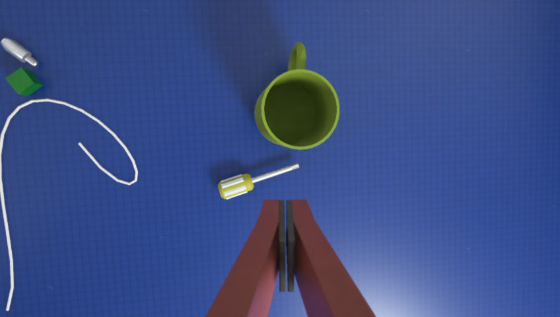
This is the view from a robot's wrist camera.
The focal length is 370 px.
Q1. Lateral offset direction of the cube at pixel (24,81) relative to the TCP: left or right?
A1. Left

Q2. Which direction and how far sideways to align the fingertips with the screwdriver at pixel (246,181), in centimetres?
A2. Left by 4.2 centimeters

Q3. How should I move — left/right, up/down — so the gripper aims at the plug at pixel (19,52), in centimetres?
A3. Left by 29.7 centimeters; up by 5.0 centimeters

Q4. Verify: TCP axis passes within 2 centimeters of the mug at pixel (297,106).
A4. No

Q5. Is point (14,179) within a radius of 67 centimeters around the gripper fingertips?
A5. Yes

Q6. Compute the distance between the fingertips and point (80,137). Answer in centimetres.
A6. 38.5 centimeters

Q7. Estimate the gripper-frame move that brings the fingertips to point (189,226). Answer in centimetres.
A7. Left by 11.7 centimeters; down by 16.4 centimeters; forward by 28.0 centimeters

